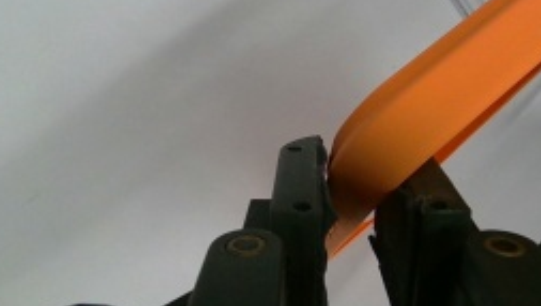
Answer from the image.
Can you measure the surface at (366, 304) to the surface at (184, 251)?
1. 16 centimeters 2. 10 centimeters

2

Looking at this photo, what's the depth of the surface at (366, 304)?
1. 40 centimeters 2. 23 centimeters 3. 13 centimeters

2

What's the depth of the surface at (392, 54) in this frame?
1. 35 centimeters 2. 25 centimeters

2

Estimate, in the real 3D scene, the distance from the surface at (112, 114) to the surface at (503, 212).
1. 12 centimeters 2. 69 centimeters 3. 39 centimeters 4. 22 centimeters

4

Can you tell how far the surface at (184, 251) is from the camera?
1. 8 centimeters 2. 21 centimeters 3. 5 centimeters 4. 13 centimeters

2

